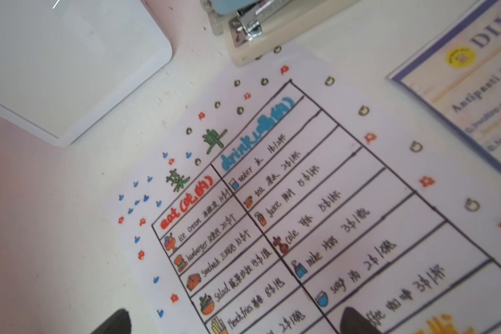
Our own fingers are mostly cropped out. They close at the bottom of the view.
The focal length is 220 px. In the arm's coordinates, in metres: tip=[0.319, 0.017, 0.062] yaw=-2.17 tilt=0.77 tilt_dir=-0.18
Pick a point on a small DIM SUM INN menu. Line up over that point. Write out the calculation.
Small DIM SUM INN menu: pixel (486, 74)
Going straight down, the gripper lands at: (267, 297)
Error right in the picture: about 0.125 m
Error up in the picture: about 0.116 m
Picture right, in the arm's axes = (cos(yaw), sin(yaw)) = (cos(-2.17), sin(-2.17)) = (-0.564, -0.826)
Picture up, in the arm's axes = (-sin(yaw), cos(yaw)) = (0.826, -0.564)
Move = error right * picture right + error up * picture up = 0.125 * (-0.564, -0.826) + 0.116 * (0.826, -0.564) = (0.025, -0.169) m
Target = tip + move = (0.319, 0.017) + (0.025, -0.169) = (0.344, -0.152) m
Length of the move = sqrt(0.025^2 + (-0.169)^2) = 0.171 m
Lined up before the move (within 0.02 m)? 0.171 >= 0.02, so no
